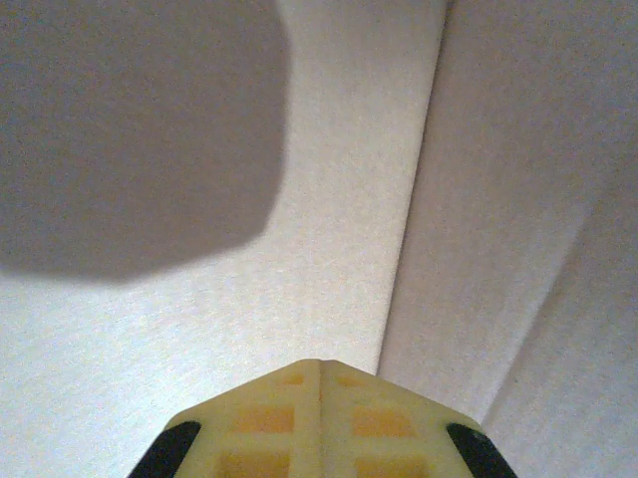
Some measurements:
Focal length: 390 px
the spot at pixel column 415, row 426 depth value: 6.4 cm
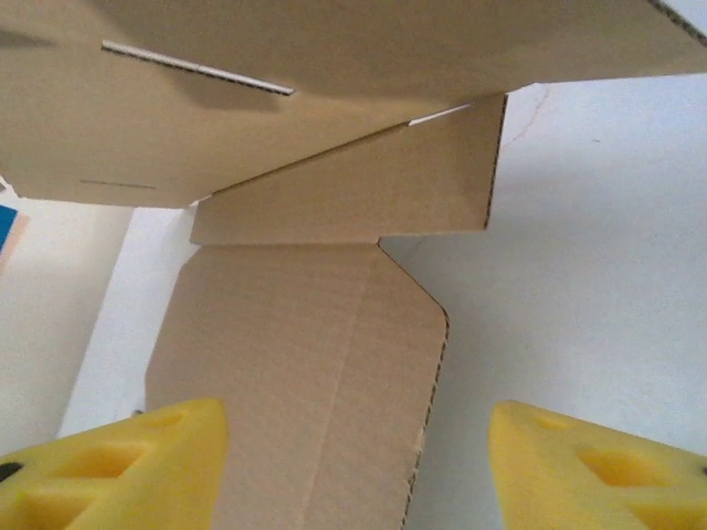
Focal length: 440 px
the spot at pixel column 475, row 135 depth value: 13.9 cm
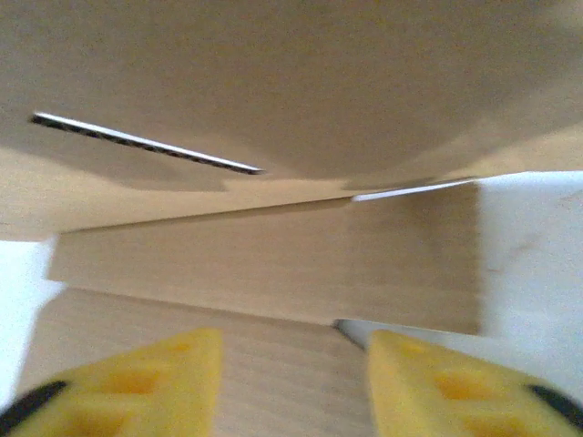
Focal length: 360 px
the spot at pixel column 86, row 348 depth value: 24.9 cm
